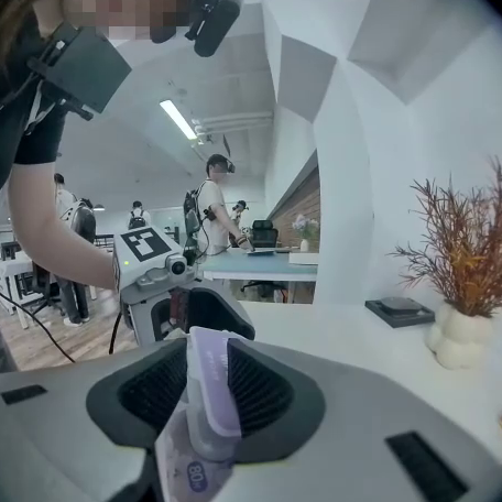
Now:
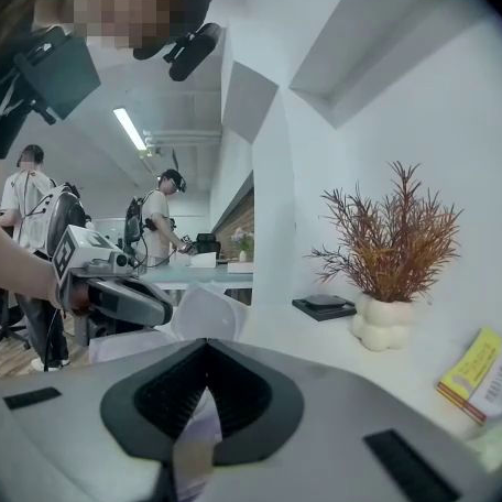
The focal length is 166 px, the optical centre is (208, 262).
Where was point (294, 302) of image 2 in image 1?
[367, 303]
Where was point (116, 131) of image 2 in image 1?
[164, 123]
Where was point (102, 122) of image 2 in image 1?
[149, 115]
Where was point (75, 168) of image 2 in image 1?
[128, 162]
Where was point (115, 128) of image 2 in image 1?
[163, 120]
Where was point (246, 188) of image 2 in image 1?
[306, 171]
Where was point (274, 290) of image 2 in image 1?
[344, 287]
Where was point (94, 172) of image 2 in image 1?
[148, 165]
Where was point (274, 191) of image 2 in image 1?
[345, 175]
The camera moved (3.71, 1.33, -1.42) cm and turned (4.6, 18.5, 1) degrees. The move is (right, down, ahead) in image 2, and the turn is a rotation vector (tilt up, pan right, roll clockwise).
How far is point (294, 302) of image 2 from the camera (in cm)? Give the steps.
Match in image 1: (367, 303)
Lens distortion: too large to triangulate
Depth by eye ≈ 41.0 cm
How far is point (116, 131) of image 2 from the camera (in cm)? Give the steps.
Match in image 1: (164, 123)
Lens distortion: too large to triangulate
Depth by eye ≈ 245.2 cm
